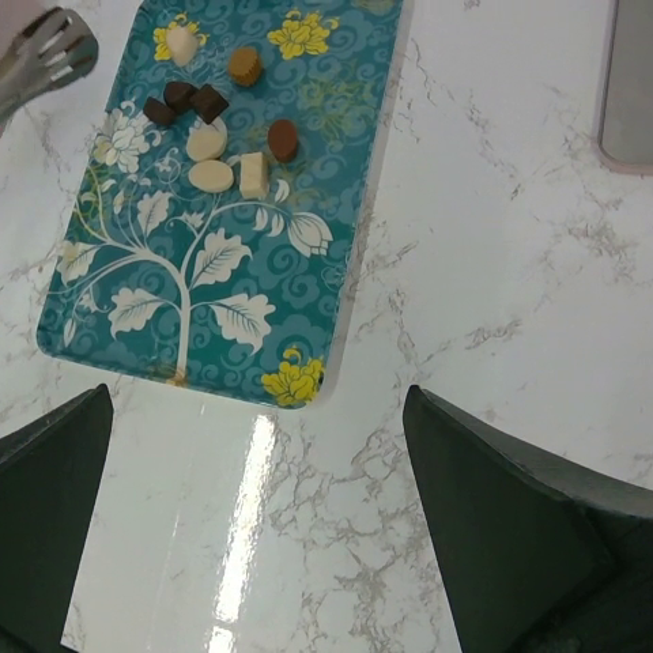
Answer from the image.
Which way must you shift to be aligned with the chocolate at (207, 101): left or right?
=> Left
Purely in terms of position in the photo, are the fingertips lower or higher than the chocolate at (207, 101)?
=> Lower
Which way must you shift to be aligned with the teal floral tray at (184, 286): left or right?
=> Left
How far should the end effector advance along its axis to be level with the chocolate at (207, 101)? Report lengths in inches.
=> 14.8 inches
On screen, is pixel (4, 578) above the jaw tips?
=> No
